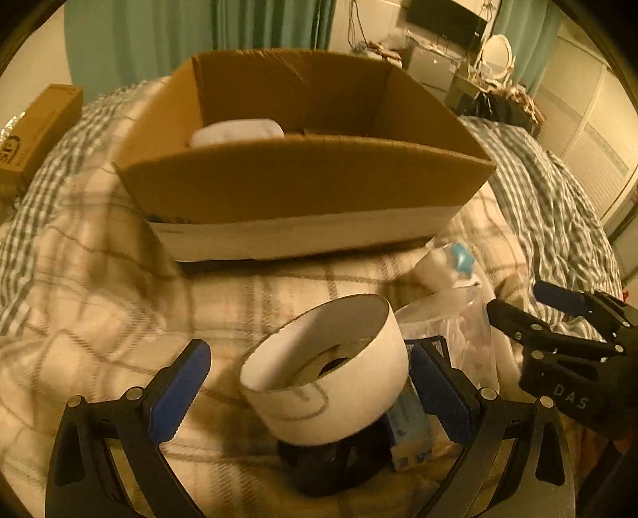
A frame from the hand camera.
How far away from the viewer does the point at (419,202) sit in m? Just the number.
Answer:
0.134
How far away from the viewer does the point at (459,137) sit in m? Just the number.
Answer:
0.143
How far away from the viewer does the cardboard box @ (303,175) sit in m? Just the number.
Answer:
0.101
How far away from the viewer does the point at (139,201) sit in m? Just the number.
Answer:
0.091
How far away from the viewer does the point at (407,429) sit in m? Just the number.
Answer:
0.083
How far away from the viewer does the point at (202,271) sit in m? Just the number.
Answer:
0.161
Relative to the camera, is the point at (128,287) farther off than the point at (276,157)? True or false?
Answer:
True.
